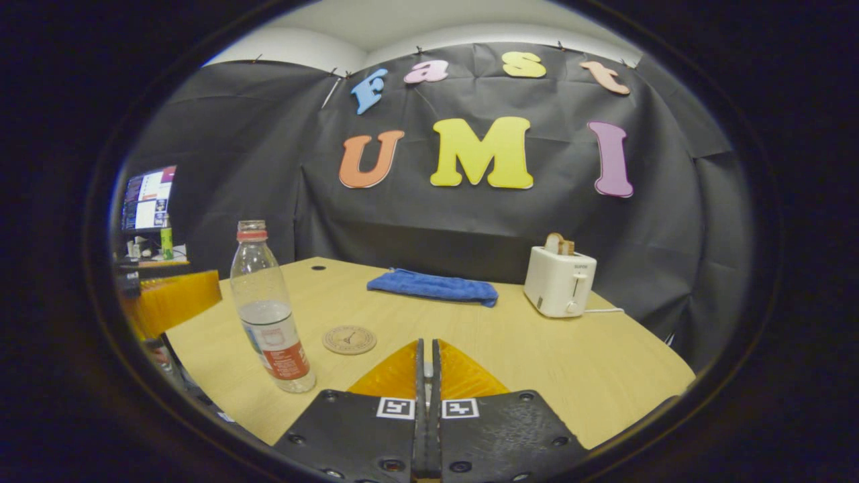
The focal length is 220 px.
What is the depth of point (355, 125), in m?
0.945
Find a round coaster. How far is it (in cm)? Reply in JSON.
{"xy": [348, 339], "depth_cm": 33.1}
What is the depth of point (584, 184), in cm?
54.0
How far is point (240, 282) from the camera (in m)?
0.149
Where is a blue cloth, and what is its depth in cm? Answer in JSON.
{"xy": [433, 287], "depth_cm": 58.9}
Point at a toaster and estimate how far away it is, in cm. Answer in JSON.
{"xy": [559, 282], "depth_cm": 43.6}
